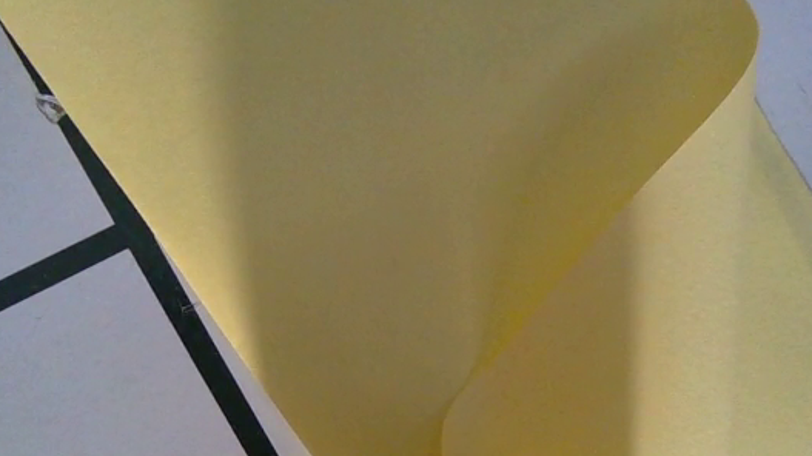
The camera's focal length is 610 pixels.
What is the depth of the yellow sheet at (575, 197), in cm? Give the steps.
True size ≈ 9.9 cm
Edges: (280, 407), (752, 72)
Size in the image = √((752 - 280)² + (407 - 72)²) = 579 px
Distance from the camera = focal length × true size / size in the image = 610 × 9.9 / 579 = 10.4 cm
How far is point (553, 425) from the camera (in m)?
0.10
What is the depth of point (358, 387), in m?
0.09
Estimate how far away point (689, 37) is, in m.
0.10
